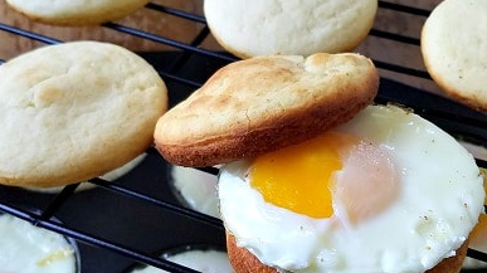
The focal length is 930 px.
the golden brown bun top near [266, 106] longest dimension:
8.3 cm
the egg yolk near [327, 178] real-world length:
5.2 cm
